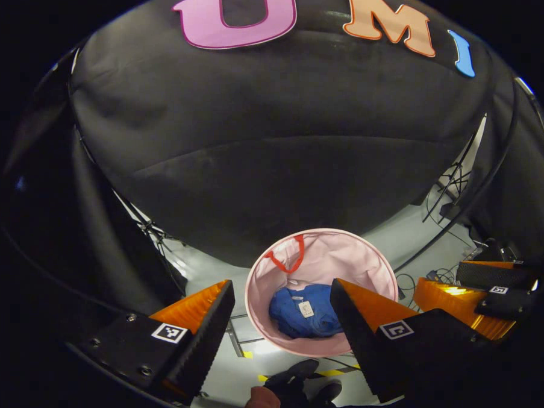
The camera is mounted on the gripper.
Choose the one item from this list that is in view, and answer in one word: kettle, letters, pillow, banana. Letters
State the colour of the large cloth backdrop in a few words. Black or dark grey
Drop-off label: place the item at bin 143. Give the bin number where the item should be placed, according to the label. Bin 143
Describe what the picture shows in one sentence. A fisheye view past black and orange gripper fingers shows a pink round bin with blue fabric inside, in front of a dark backdrop with colourful letters.
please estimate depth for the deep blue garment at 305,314 590 mm
